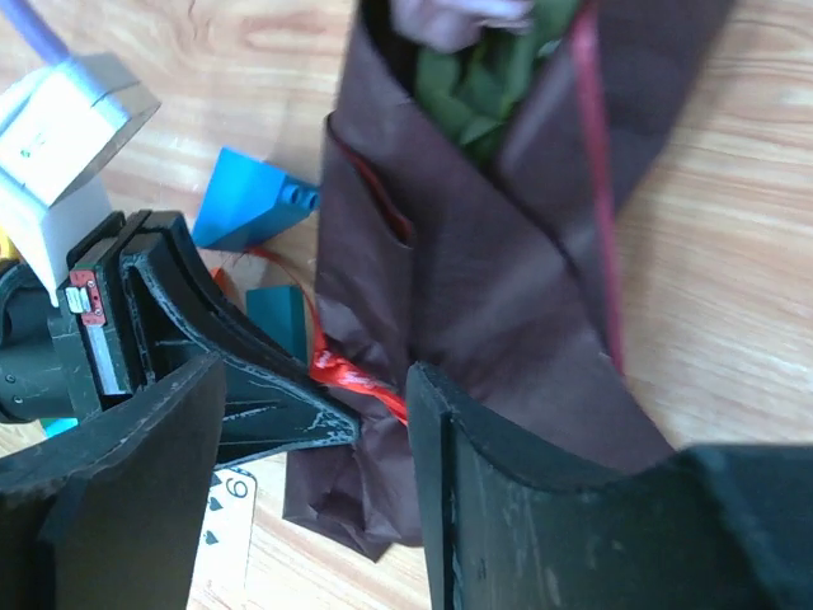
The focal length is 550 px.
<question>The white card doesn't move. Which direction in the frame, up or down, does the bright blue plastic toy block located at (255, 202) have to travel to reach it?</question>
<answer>down</answer>
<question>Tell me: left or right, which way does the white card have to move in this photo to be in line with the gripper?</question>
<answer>right</answer>
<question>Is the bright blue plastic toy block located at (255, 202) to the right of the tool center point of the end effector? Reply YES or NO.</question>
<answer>NO</answer>
